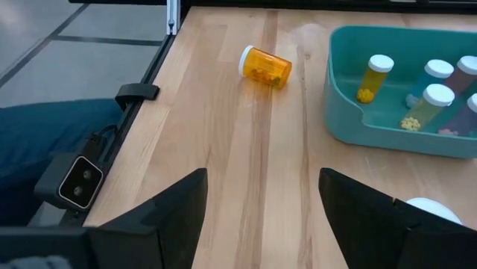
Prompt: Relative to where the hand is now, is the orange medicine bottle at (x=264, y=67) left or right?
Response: Right.

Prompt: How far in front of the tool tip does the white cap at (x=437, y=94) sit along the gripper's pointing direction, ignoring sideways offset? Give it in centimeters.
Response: 15.2 centimeters.

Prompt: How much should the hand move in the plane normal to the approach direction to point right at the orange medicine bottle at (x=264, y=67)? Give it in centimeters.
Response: 2.4 centimeters right, 2.6 centimeters up.

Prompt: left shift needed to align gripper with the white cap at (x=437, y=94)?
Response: No.

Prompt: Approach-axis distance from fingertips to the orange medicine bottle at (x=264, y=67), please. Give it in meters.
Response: 0.256 meters.

